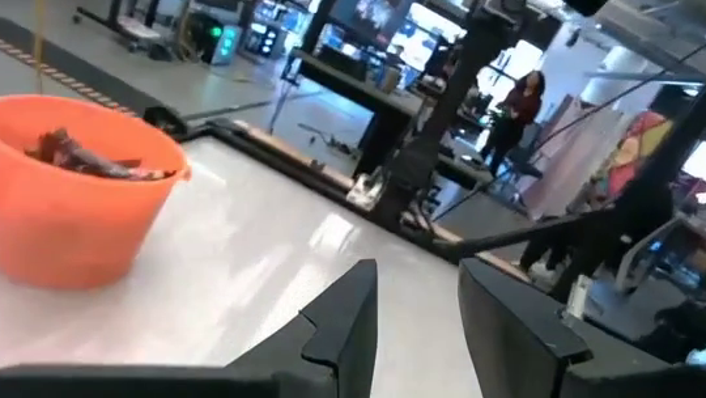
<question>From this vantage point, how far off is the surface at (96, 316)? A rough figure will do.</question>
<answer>Looks like 37 cm.</answer>
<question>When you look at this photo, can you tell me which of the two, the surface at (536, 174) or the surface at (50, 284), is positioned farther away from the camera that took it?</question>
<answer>The surface at (536, 174), it's more distant.</answer>
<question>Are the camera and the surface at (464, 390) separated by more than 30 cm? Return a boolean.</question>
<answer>True</answer>
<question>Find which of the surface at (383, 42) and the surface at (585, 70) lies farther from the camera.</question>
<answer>The more distant is the surface at (585, 70).</answer>
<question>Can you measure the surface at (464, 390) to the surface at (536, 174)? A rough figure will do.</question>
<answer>They're about 490 cm apart.</answer>
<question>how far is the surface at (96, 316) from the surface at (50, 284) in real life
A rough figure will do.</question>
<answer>I get 4 cm.</answer>
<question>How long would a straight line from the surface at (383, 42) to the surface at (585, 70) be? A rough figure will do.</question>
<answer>Straight line: 454 cm.</answer>
